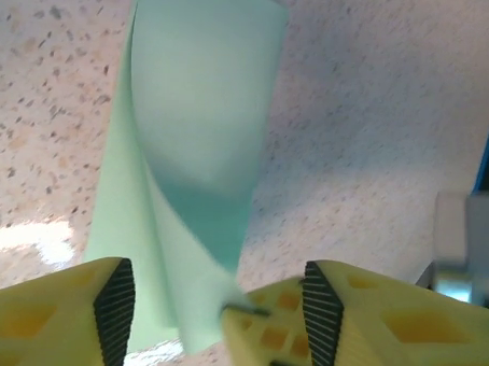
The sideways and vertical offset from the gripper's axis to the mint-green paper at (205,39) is 7mm to the left and 18mm up.
